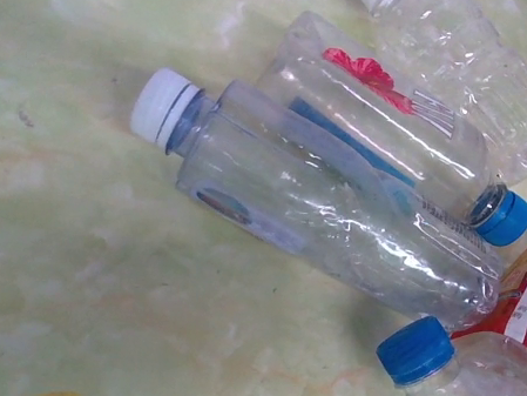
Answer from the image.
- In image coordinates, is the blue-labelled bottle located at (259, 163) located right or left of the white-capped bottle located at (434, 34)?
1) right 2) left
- 2) left
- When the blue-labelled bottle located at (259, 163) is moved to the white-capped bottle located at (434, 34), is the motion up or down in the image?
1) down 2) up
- 2) up
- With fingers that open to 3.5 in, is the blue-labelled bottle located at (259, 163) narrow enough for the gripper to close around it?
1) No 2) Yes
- 2) Yes
